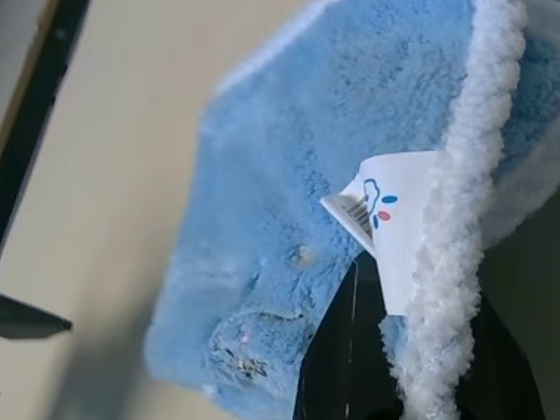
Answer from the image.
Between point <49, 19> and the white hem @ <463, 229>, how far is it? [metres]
Straight line: 1.175 metres.
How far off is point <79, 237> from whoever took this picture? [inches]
17.0 inches or so.
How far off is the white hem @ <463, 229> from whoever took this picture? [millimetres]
87 millimetres, roughly.
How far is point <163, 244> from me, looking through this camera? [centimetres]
Somewhere near 30.8 centimetres.
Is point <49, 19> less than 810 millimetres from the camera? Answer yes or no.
no
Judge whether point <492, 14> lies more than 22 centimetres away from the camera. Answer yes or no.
no
